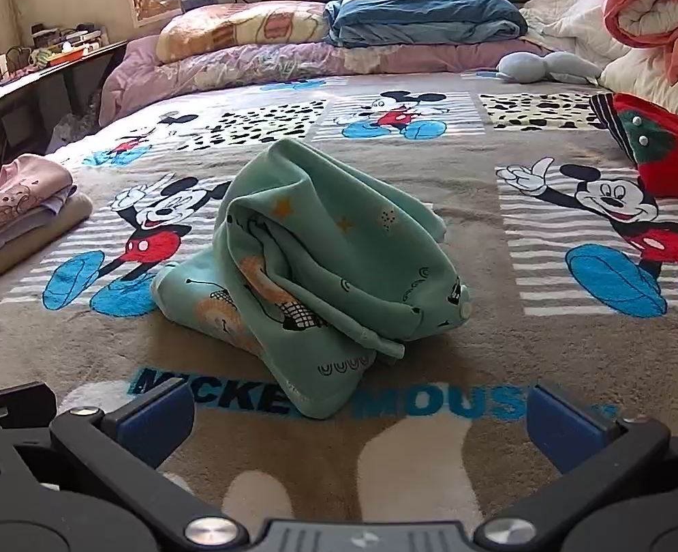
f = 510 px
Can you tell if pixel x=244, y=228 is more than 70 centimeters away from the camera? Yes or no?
no
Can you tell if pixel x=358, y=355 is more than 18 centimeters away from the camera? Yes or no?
yes
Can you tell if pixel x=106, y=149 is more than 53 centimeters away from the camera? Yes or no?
yes
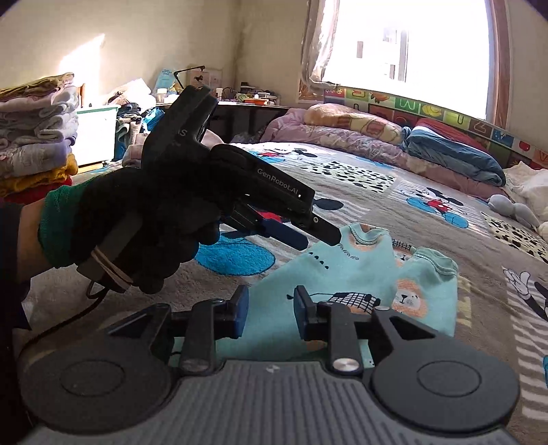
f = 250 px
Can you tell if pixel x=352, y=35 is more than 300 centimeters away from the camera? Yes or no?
no
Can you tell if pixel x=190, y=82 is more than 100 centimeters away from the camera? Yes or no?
yes
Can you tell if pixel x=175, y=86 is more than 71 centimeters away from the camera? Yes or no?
yes
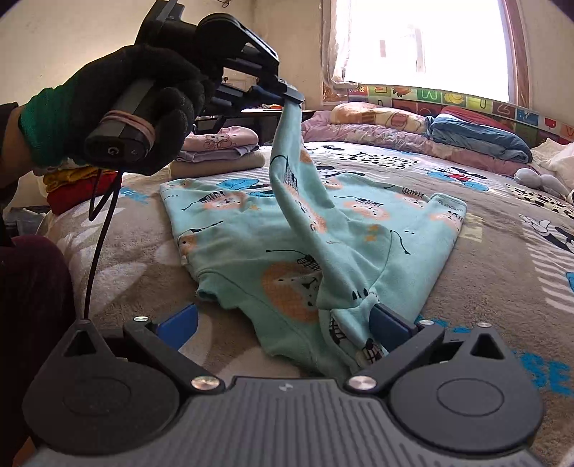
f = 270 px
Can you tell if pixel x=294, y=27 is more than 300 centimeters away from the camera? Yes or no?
no
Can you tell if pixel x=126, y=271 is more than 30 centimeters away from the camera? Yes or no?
no
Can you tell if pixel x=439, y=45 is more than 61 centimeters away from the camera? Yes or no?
yes
